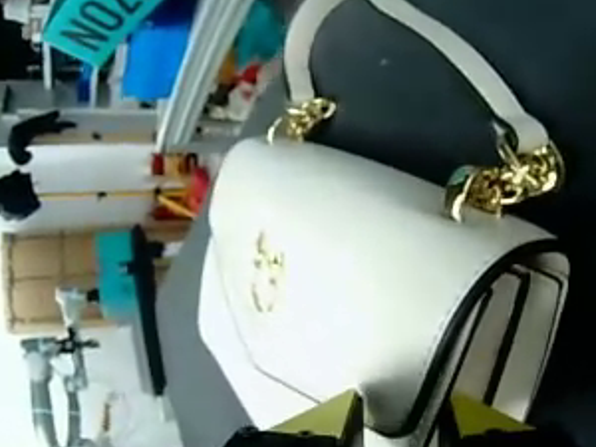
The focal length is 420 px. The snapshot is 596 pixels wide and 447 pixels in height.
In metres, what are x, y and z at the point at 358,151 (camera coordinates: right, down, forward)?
(0.031, -0.037, 0.213)

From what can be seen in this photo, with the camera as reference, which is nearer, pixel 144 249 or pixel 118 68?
pixel 144 249

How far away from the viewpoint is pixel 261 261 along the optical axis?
177mm

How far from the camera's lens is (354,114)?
0.711 ft

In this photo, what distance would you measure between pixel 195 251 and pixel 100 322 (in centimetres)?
296.8

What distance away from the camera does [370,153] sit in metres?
0.204

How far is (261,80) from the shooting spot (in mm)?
2310

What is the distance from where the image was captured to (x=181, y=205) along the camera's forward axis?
350.8 cm

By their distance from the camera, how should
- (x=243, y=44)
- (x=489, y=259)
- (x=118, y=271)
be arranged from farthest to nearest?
(x=243, y=44) > (x=118, y=271) > (x=489, y=259)

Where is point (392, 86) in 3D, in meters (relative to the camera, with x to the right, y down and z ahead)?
(0.042, -0.065, 0.188)

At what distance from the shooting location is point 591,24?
97 mm

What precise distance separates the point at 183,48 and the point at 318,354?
745mm

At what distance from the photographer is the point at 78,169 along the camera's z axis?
10.926ft

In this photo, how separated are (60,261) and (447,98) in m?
3.715

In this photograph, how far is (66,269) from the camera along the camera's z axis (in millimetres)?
3190

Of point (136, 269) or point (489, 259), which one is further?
point (136, 269)

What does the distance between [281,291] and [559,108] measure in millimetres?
120

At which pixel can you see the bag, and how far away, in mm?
(340,279), 131 mm
